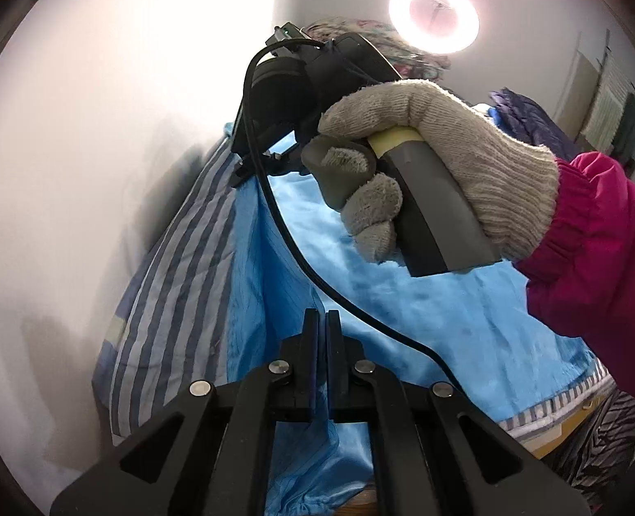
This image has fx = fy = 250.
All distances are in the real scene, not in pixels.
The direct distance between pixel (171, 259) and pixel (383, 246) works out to 236 mm.
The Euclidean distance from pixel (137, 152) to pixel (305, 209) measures 229 mm.
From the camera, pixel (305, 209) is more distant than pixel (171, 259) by 63 mm.
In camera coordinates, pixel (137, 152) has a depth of 229 mm.
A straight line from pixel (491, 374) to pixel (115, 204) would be 444 mm long.
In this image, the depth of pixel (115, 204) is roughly 209 mm.
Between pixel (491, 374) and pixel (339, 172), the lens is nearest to pixel (339, 172).
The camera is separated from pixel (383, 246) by 118 mm.
